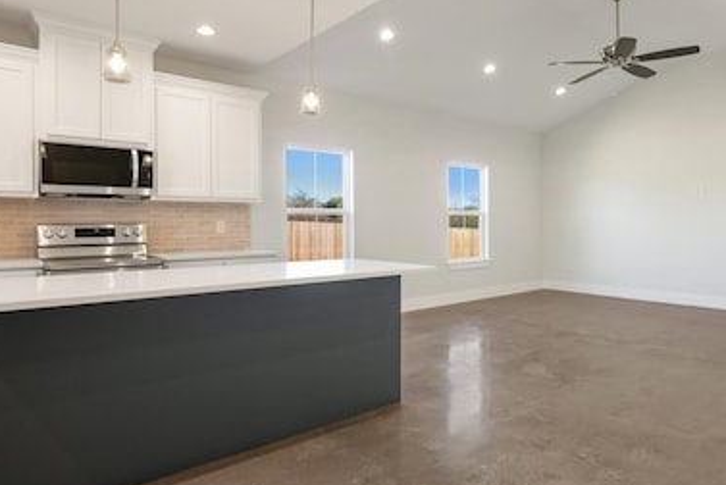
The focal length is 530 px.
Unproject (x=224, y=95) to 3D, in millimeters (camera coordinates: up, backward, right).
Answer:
(1375, -4986, -1256)

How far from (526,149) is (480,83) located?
2466mm

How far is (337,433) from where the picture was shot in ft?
10.7

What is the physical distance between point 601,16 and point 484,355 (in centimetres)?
371

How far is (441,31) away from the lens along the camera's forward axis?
526 centimetres

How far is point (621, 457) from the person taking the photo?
2777 mm

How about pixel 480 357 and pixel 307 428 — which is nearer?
pixel 307 428

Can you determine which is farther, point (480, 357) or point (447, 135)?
point (447, 135)

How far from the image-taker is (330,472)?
9.08 feet

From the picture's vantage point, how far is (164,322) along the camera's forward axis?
2.76m

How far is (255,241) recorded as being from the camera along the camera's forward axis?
225 inches

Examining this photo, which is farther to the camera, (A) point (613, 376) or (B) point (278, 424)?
(A) point (613, 376)

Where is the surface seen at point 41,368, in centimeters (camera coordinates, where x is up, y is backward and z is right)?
(-54, -248, -137)

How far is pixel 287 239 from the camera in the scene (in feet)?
19.8

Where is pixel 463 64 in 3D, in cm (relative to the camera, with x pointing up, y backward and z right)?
(212, -607, 120)

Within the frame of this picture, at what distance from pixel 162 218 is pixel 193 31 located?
1704mm

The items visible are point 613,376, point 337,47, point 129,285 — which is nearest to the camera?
point 129,285

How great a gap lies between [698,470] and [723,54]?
6.32 m

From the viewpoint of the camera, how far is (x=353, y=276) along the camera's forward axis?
320 cm

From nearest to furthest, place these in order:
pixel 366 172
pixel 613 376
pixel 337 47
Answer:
pixel 613 376, pixel 337 47, pixel 366 172

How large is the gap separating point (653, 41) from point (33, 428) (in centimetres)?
679

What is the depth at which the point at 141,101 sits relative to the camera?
14.7 ft

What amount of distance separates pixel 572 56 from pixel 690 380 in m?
4.09
